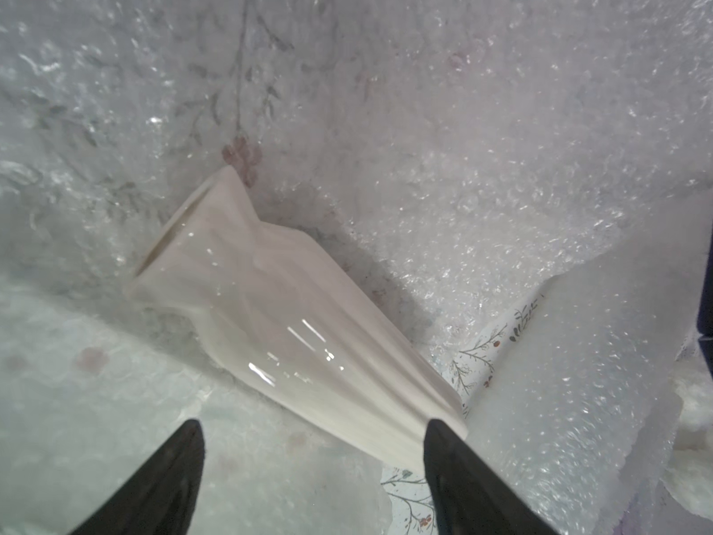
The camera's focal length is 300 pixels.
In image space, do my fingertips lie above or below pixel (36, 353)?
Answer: below
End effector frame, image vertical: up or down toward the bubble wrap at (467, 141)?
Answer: up
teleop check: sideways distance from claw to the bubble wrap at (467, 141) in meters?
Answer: right by 0.086
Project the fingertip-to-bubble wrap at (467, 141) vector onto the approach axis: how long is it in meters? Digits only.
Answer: 0.120
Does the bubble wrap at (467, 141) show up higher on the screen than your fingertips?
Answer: yes
